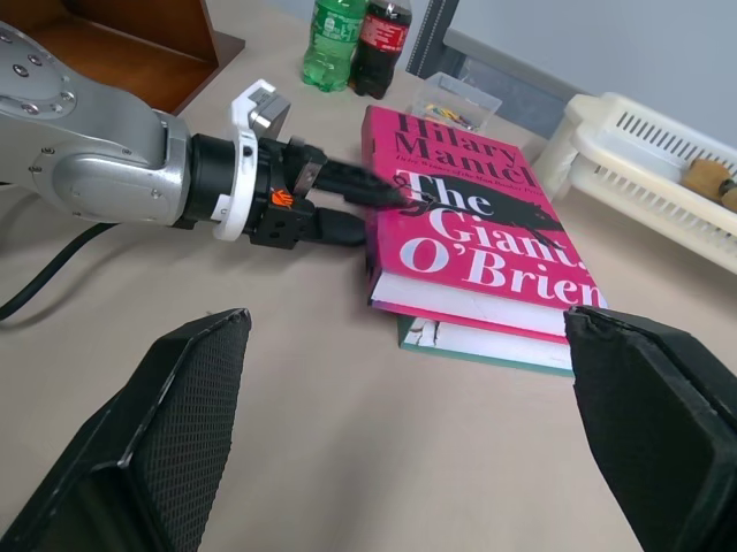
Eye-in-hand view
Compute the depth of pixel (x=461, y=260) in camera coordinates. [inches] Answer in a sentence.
As far as I can tell, pixel (x=461, y=260) is 11.6 in from the camera.

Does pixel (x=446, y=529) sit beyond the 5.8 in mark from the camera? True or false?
true

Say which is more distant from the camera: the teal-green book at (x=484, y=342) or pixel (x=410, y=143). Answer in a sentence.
Comparing the teal-green book at (x=484, y=342) with pixel (x=410, y=143), the object at greater depth is pixel (x=410, y=143).

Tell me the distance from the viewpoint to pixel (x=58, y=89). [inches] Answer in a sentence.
From the lens, pixel (x=58, y=89) is about 8.0 in away.

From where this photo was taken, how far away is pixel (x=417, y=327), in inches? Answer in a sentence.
The distance from the camera to pixel (x=417, y=327) is 12.0 in.

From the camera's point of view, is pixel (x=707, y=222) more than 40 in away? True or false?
false

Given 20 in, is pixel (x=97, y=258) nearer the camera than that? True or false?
true

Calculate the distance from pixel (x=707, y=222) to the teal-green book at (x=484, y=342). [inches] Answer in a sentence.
The estimated distance from the teal-green book at (x=484, y=342) to pixel (x=707, y=222) is 10.1 in.

